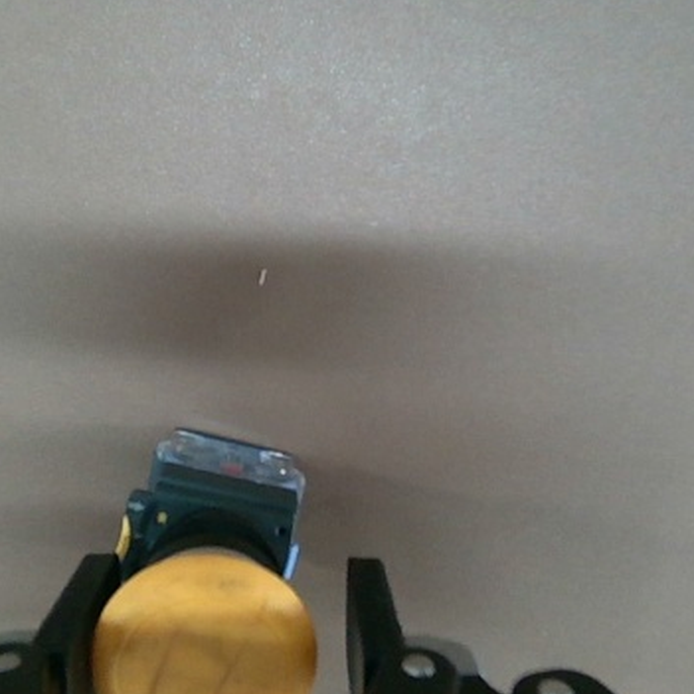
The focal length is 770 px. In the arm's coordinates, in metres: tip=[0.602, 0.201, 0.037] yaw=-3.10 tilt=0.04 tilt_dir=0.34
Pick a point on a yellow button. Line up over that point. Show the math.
Yellow button: at (206, 657)
Going straight down, the gripper lands at: (237, 601)
Gap right in the picture ≈ -0.001 m
Gap up in the picture ≈ 0.009 m (measured parallel to the ground, though from here the point appears below the landing spot)
Picture right, in the arm's axes = (cos(yaw), sin(yaw)) = (cos(-3.10), sin(-3.10)) = (-0.999, -0.042)
Picture up, in the arm's axes = (-sin(yaw), cos(yaw)) = (0.042, -0.999)
Move = gap right × picture right + gap up × picture up = -0.001 × (-0.999, -0.042) + 0.009 × (0.042, -0.999) = (0.001, -0.009) m
Goal = tip + move = (0.602, 0.201) + (0.001, -0.009) = (0.603, 0.192) m
Length of the move = √(0.001² + (-0.009)²) = 0.009 m
Already lined up (within 0.02 m)? 0.009 < 0.02, so yes
